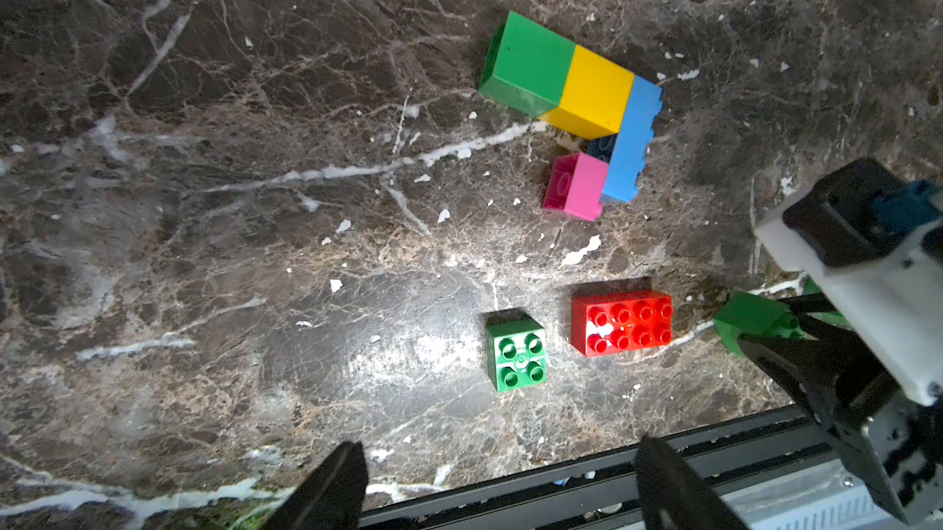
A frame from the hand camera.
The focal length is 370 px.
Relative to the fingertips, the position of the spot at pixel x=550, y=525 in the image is lower.
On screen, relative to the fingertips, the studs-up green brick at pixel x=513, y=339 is higher.
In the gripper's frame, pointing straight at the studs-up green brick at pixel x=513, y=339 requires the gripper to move down.
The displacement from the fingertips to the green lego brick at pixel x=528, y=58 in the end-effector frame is 1.7 cm to the right, 8.3 cm up and 14.5 cm forward.
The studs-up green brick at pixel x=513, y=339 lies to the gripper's right.
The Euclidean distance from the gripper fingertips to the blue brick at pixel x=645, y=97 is 19.0 cm.
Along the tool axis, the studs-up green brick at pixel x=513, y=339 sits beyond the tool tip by 10.7 cm.
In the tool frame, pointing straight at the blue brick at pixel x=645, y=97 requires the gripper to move up.
